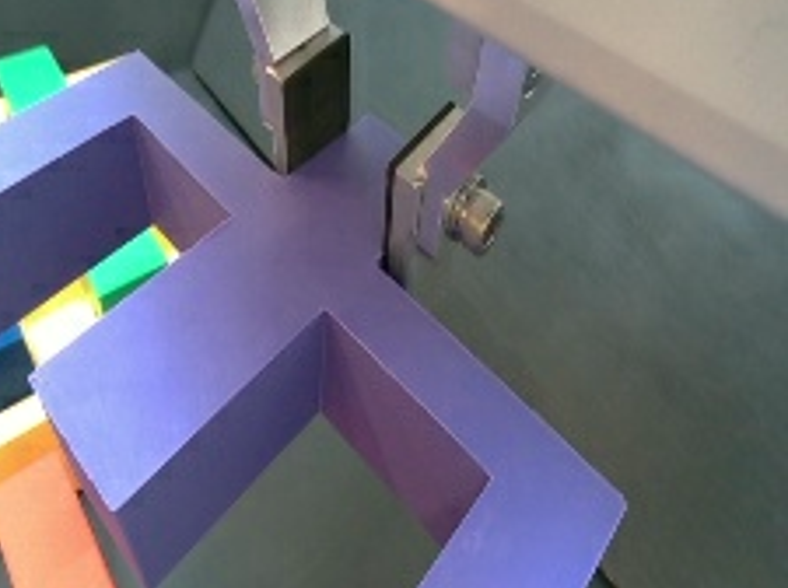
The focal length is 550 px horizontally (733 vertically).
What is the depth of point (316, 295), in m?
0.121
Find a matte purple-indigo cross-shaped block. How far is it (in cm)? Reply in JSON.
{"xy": [278, 309], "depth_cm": 11.8}
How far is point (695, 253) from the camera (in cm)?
27.5
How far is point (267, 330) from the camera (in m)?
0.115
